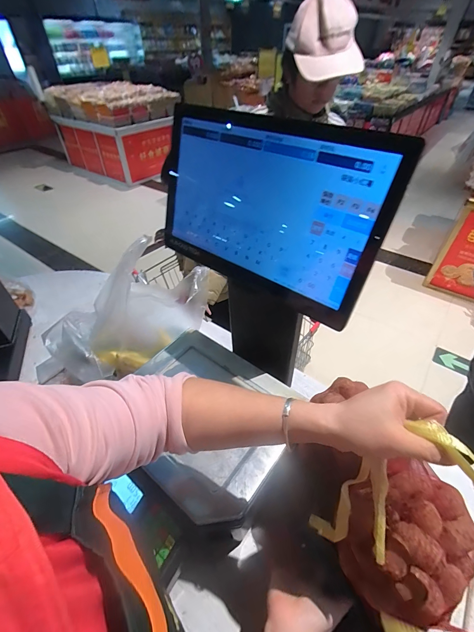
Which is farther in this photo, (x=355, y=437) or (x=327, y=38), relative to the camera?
(x=327, y=38)

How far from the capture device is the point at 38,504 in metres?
0.195

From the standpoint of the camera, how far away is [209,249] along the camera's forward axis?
51.3 centimetres

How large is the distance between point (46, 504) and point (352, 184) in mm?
412

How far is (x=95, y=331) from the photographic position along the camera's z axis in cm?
70.9

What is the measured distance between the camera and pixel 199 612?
476mm

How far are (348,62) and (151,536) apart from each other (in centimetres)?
109.5

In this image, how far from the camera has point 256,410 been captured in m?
0.330

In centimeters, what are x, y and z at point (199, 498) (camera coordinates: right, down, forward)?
(-6.1, 29.3, 46.7)

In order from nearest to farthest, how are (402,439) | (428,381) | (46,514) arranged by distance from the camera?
(46,514) < (402,439) < (428,381)

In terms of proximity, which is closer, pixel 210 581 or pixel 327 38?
pixel 210 581

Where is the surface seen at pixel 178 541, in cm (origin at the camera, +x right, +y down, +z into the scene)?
(-9.4, 36.4, 47.0)

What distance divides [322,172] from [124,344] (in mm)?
645

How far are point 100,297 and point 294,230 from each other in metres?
0.463

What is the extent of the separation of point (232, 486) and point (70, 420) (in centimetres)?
32.9

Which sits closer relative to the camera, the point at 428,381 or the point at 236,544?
the point at 236,544

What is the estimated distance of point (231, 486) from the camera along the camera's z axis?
0.476 meters

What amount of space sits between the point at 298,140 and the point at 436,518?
470mm

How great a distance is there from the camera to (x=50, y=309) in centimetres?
116.1

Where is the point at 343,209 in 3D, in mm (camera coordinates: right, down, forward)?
(130, -129, 352)

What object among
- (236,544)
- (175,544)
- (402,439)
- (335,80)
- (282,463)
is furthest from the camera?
(335,80)

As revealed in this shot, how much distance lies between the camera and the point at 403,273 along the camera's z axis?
2256 millimetres

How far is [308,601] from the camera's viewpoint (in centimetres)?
38.0
